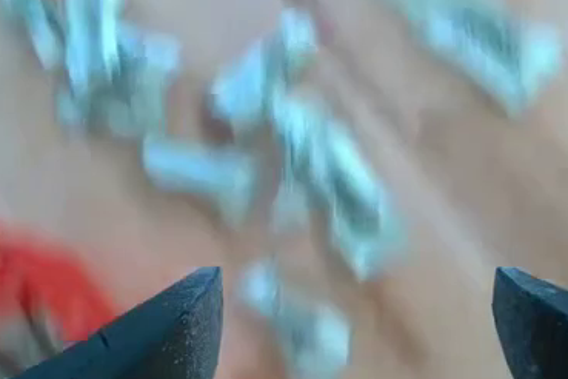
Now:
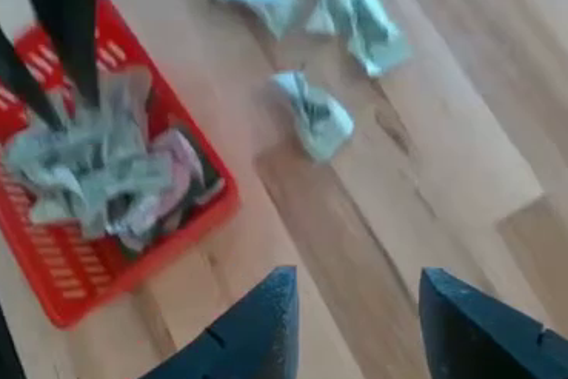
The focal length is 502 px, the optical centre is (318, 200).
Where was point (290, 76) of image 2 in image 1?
[260, 284]
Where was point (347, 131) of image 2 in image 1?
[341, 355]
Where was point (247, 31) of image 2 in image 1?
[197, 214]
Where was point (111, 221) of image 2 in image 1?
out of view
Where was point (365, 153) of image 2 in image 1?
[367, 374]
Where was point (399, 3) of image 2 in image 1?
[388, 164]
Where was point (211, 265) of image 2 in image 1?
out of view
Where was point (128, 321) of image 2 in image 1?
out of view
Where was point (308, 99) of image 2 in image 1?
[287, 316]
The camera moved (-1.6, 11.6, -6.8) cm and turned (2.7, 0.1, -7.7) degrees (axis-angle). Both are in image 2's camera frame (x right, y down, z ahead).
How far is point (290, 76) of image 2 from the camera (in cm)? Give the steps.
Same point in image 1: (260, 284)
Lens distortion: small
With the camera's turn undone = (260, 284) rotated by (-2.7, -0.1, 7.7) degrees = (246, 300)
Parallax in y = 300 − 76 = 224 px
Pixels from centre = 300 − 200 = 100 px
Depth = (focal length × move down − pixels from centre × move ahead) / parallax = (502 × 11.6 − 100 × (-6.8)) / 224 = (5823.2 − (-680)) / 224 = 6503.2 / 224 = 29.0 cm
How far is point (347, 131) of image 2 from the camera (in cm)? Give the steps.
Same point in image 1: (341, 355)
Lens distortion: small
With the camera's turn undone = (341, 355) rotated by (-2.7, -0.1, 7.7) degrees = (318, 383)
Parallax in y = 383 − 131 = 252 px
Pixels from centre = 383 − 200 = 183 px
Depth = (focal length × move down − pixels from centre × move ahead) / parallax = (502 × 11.6 − 183 × (-6.8)) / 252 = (5823.2 − (-1244.4)) / 252 = 7067.6 / 252 = 28.0 cm
